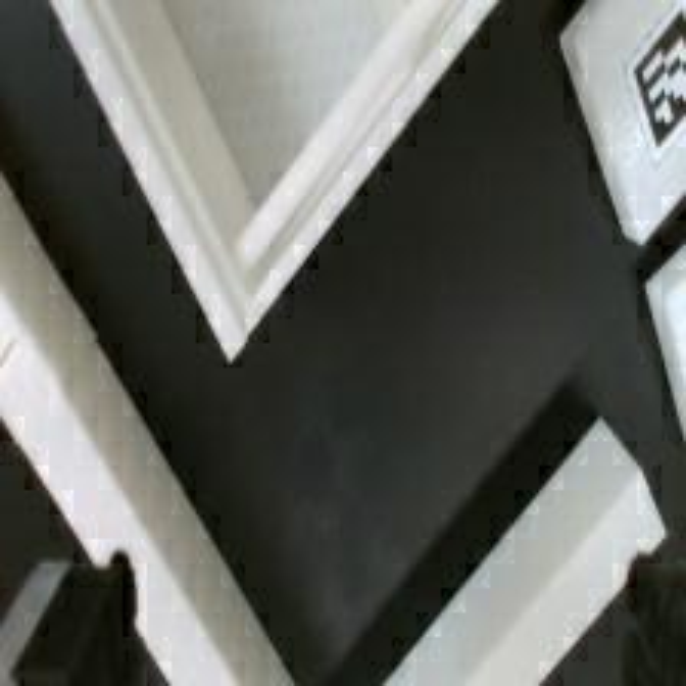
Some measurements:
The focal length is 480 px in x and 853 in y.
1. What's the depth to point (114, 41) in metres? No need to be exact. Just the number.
0.13
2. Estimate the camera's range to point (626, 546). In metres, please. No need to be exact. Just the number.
0.19
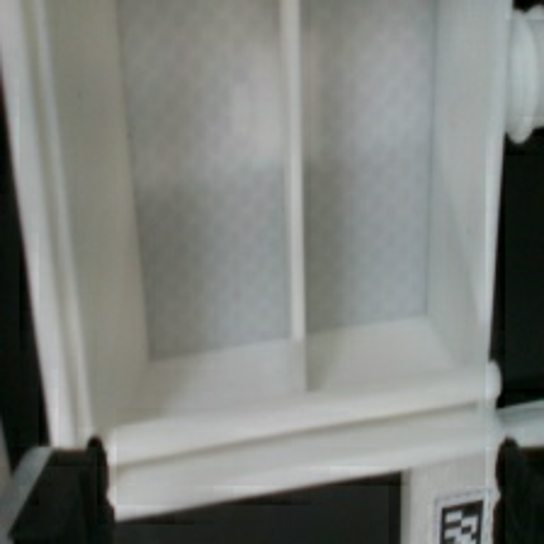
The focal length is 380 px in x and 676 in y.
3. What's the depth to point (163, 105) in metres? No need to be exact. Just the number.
0.15
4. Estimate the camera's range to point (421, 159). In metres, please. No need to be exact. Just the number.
0.16
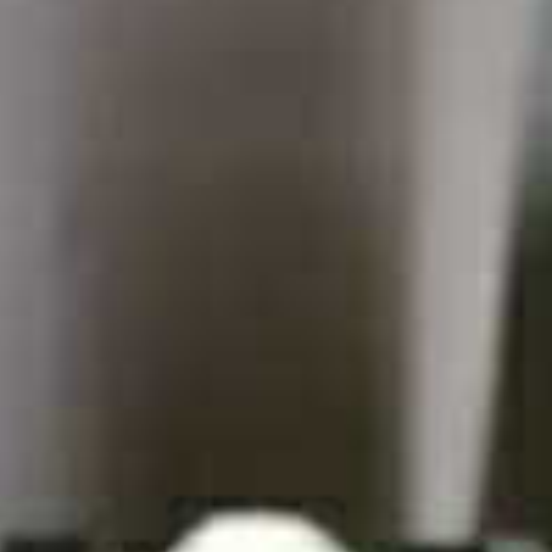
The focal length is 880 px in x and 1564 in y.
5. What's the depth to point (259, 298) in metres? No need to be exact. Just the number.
0.12
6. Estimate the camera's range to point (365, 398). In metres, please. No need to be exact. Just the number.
0.13
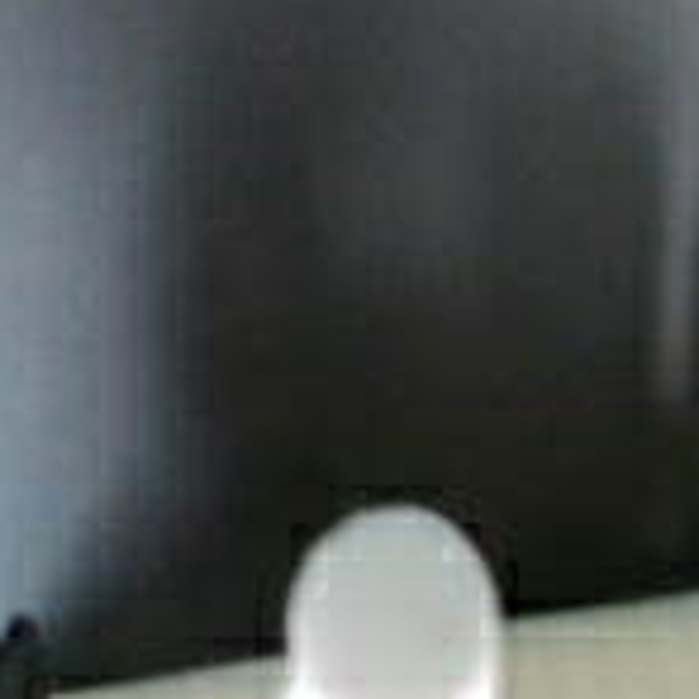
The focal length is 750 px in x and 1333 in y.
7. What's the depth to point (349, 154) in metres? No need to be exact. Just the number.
0.09
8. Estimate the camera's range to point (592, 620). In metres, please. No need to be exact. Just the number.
0.11
